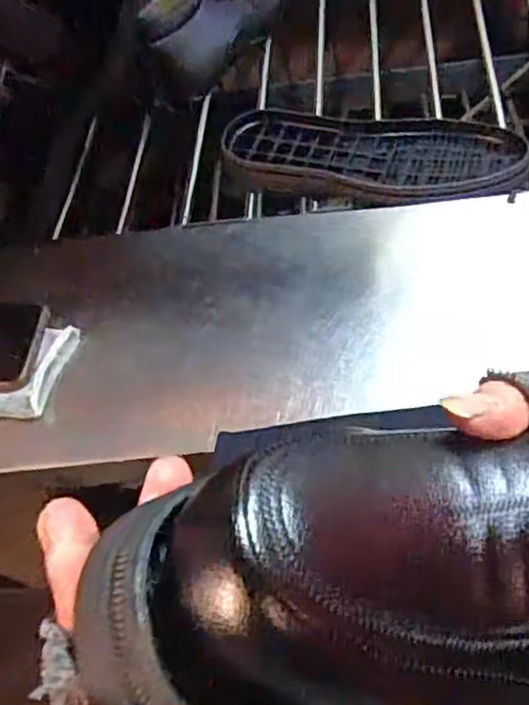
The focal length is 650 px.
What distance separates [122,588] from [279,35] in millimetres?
884

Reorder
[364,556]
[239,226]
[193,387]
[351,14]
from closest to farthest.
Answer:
1. [364,556]
2. [193,387]
3. [239,226]
4. [351,14]

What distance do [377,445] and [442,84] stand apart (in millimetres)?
910

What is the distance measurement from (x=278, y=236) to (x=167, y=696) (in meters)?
0.442

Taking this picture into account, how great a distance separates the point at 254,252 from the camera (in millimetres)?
576

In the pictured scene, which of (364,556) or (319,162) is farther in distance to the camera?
(319,162)

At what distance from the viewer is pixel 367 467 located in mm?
211

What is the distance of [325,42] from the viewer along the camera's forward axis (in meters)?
0.913

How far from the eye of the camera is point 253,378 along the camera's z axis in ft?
1.692

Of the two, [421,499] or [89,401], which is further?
[89,401]

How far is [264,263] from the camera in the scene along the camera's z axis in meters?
0.570

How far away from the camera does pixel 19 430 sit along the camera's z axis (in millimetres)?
537

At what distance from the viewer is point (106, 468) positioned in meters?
0.524

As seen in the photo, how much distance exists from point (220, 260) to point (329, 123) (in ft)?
0.632

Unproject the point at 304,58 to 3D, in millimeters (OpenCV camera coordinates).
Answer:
(62, -434, 939)

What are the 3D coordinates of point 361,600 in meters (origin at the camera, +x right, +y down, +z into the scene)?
(0.030, 0.073, 0.196)

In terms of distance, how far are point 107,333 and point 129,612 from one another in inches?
16.03

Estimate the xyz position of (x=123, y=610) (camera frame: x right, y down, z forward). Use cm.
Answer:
(-3.5, 6.7, 18.6)

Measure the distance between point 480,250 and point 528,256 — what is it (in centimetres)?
4.1

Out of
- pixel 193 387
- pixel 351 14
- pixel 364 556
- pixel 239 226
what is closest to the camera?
pixel 364 556

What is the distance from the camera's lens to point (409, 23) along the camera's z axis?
88.2 cm

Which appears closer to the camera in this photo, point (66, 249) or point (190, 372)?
point (190, 372)

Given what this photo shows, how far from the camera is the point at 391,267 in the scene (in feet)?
1.783
